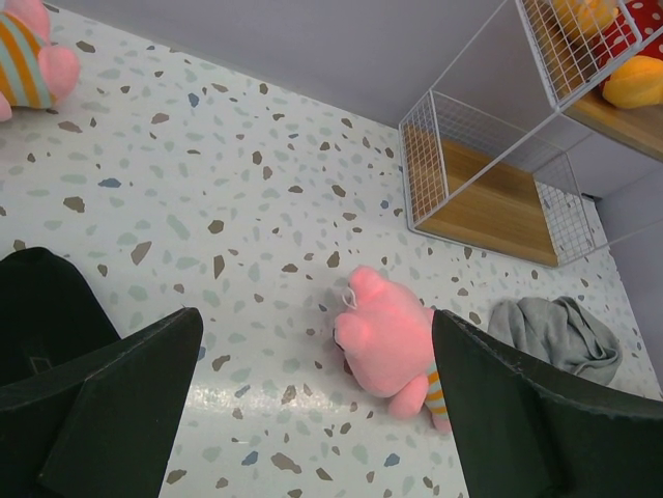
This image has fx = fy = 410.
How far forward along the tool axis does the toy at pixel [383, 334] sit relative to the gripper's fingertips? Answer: Approx. 11.3 cm.
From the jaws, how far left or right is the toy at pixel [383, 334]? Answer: 5.2 cm right, more or less.
